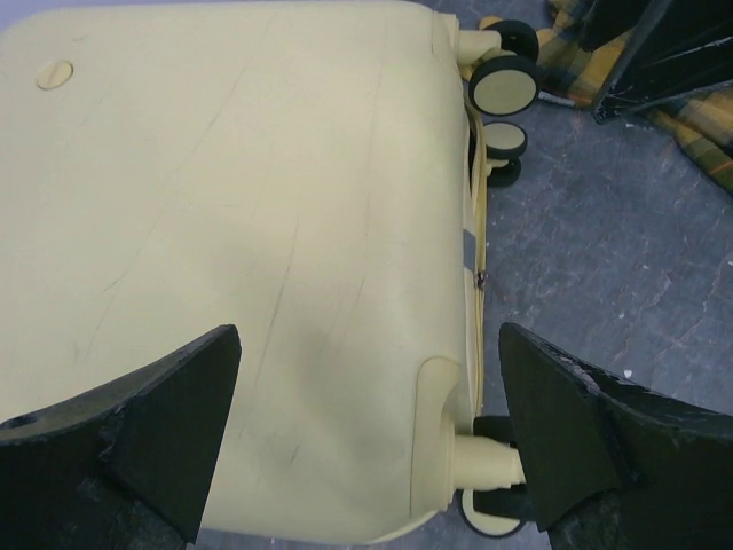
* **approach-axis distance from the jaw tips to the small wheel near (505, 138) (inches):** 12.5
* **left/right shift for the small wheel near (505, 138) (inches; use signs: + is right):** 5.5
